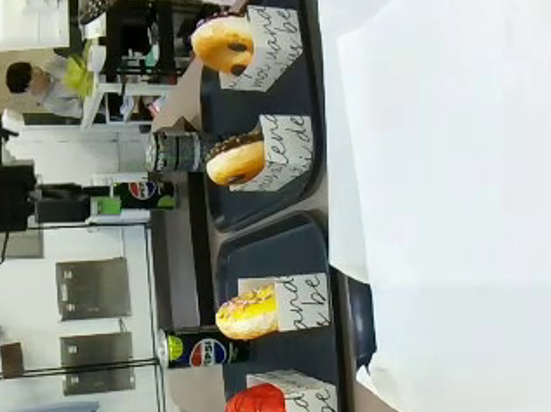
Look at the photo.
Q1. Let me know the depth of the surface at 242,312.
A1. Roughly 629 millimetres from the viewpoint.

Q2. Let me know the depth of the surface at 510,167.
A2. Roughly 371 millimetres from the viewpoint.

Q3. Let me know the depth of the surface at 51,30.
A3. Roughly 2707 millimetres from the viewpoint.

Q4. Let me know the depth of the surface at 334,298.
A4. Roughly 590 millimetres from the viewpoint.

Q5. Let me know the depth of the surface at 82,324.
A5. Roughly 3800 millimetres from the viewpoint.

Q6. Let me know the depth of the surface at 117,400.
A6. Roughly 3831 millimetres from the viewpoint.

